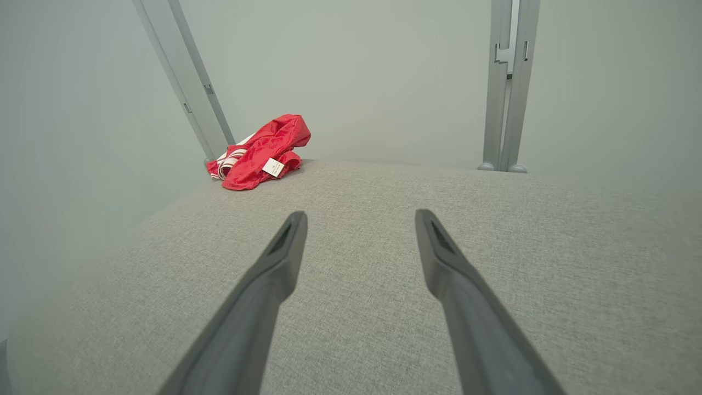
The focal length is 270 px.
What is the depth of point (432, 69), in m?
0.617
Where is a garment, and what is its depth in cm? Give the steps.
Location: (283, 135)
Edge pixels: (222, 181), (308, 130)
Size in pixels = sqrt((308 - 222)^2 + (181 - 130)^2) = 100 px
Actual size: about 19.1 cm
Distance = focal length * actual size / size in pixels = 270 * 19.1 / 100 = 51.6 cm
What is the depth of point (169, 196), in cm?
97.6
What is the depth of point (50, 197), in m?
0.716
